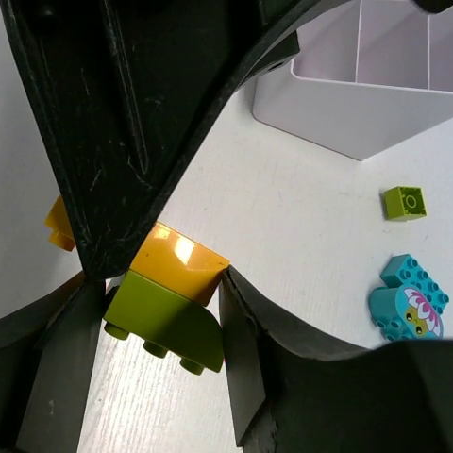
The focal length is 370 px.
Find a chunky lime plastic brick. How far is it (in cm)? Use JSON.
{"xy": [405, 203], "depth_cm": 38.2}
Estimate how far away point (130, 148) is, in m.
0.10
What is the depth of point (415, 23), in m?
0.32
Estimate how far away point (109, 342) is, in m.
0.28
